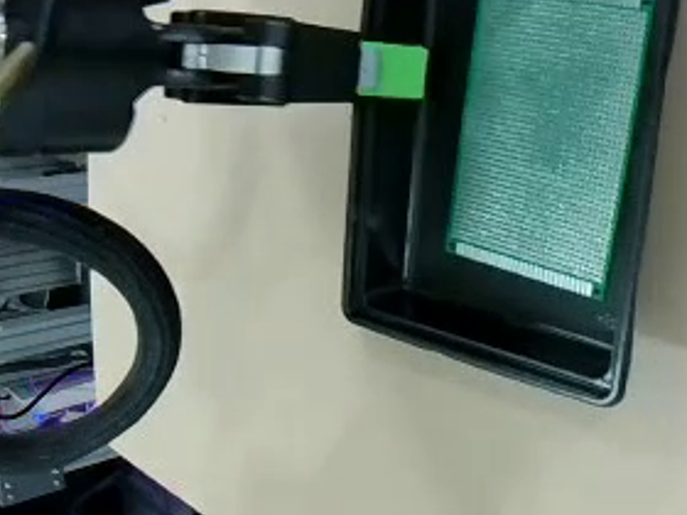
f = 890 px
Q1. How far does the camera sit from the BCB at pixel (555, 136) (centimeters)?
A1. 33.4

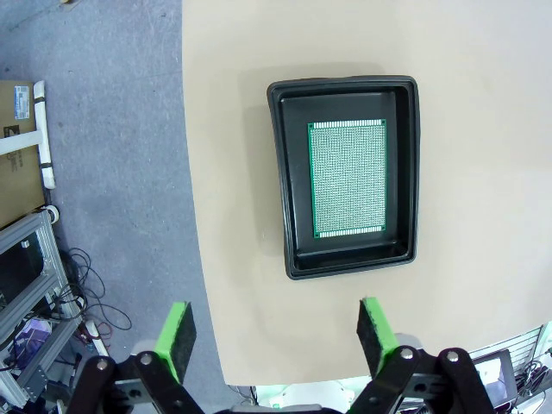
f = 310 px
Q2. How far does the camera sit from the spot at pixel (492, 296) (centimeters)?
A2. 37.4

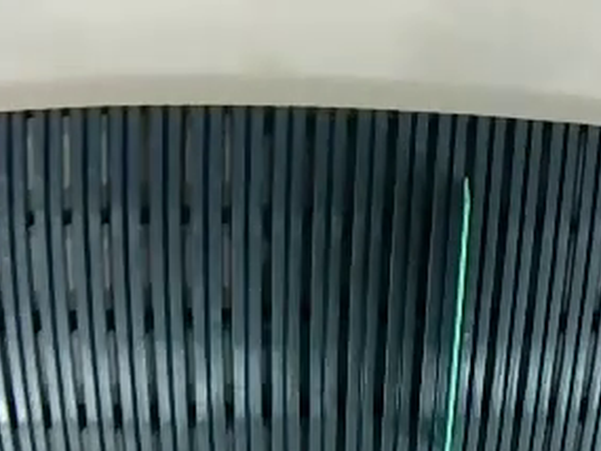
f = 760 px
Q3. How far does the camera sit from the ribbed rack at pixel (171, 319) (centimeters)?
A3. 30.3

